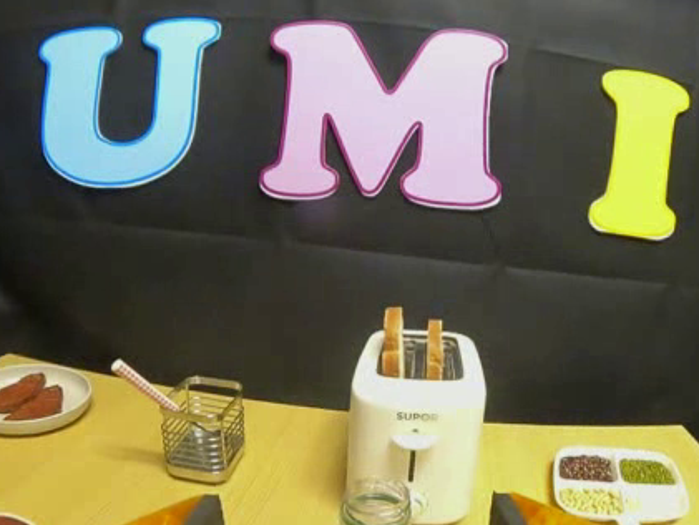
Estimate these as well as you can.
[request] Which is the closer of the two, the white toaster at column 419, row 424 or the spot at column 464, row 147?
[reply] the white toaster at column 419, row 424
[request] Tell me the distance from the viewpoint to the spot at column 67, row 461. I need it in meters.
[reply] 0.524 m
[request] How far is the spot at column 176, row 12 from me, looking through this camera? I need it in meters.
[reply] 0.752 m
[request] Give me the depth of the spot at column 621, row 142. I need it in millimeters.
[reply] 734 mm
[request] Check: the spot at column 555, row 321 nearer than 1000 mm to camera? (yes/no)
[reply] yes
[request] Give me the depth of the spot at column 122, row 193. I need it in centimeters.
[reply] 80.1 cm
